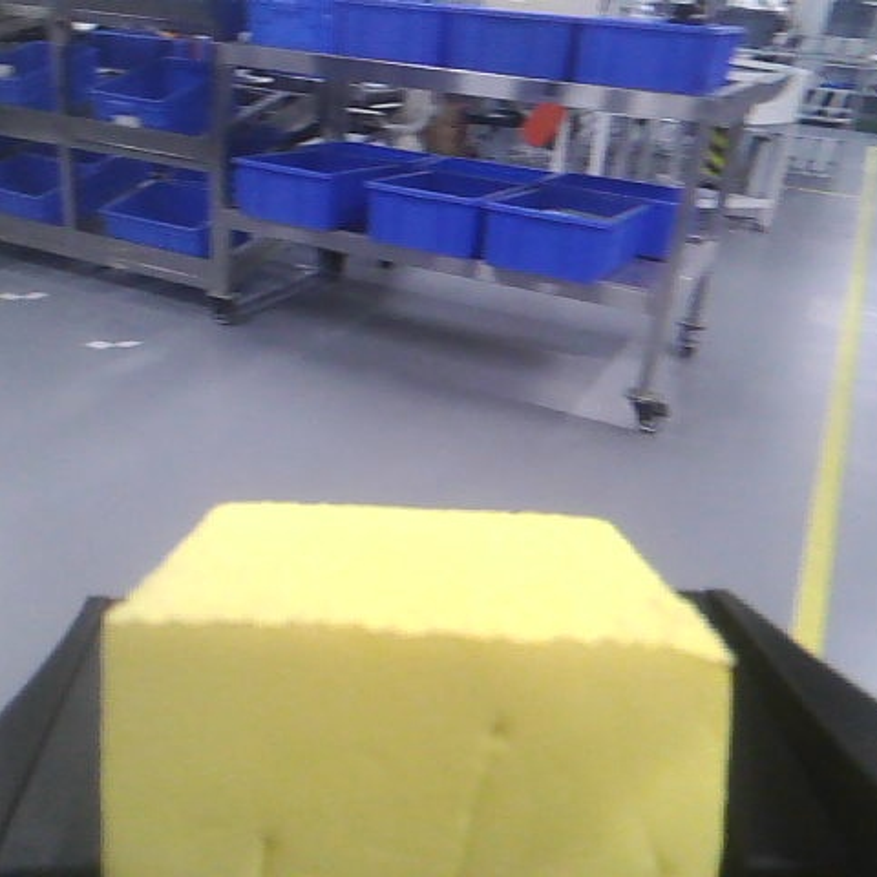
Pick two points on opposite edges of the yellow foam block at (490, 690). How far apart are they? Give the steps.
True size ≈ 5.4 cm
Endpoints: (103, 690), (729, 690)
Size in the image = 729 − 103 = 626 px
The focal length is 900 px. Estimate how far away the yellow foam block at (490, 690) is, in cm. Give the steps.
Distance from the camera = focal length × true size / size in the image = 900 × 5.4 / 626 = 7.8 cm
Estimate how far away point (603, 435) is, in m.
2.393
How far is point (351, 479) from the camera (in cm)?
210.4
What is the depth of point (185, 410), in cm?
237.5
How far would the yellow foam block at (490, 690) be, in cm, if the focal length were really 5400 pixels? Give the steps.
Distance from the camera = focal length × true size / size in the image = 5400 × 5.4 / 626 = 46.6 cm
